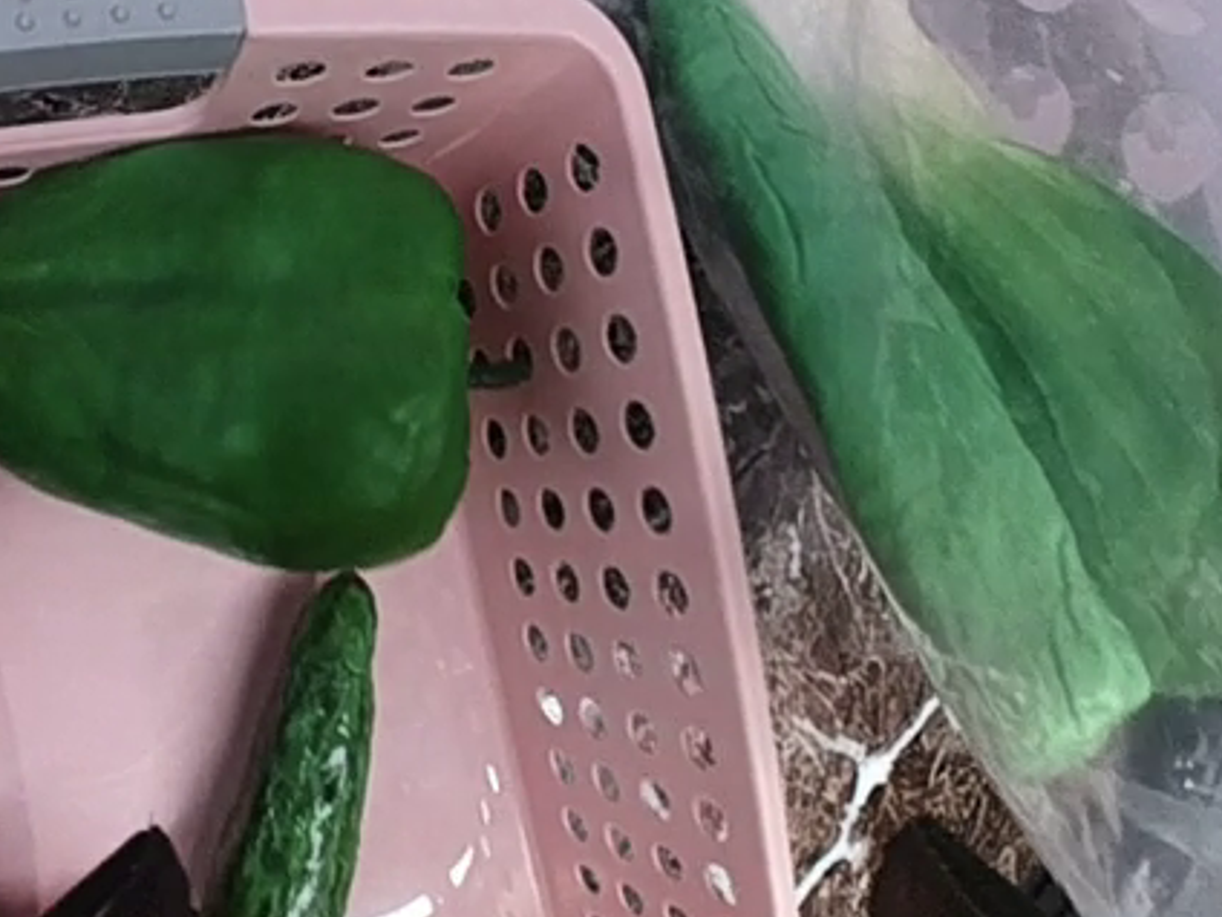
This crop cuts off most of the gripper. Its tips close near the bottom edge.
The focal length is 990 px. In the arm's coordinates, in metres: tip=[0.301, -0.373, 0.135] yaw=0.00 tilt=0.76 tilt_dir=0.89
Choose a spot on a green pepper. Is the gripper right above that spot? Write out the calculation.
Green pepper: pixel (208, 344)
Going straight down, the gripper lands at: (269, 717)
Error right in the image ~ -0.021 m
Error up in the image ~ 0.063 m
Image right, in the arm's axes = (cos(yaw), sin(yaw)) = (cos(0.00), sin(0.00)) = (1.000, 0.000)
Image up, in the arm's axes = (-sin(yaw), cos(yaw)) = (0.000, 1.000)
Move = error right * image right + error up * image up = -0.021 * (1.000, 0.000) + 0.063 * (0.000, 1.000) = (-0.021, 0.063) m
Target = tip + move = (0.301, -0.373) + (-0.021, 0.063) = (0.280, -0.310) m
Length of the move = sqrt((-0.021)**2 + 0.063**2) = 0.066 m
Lined up (within 0.02 m)? 0.066 >= 0.02, so no
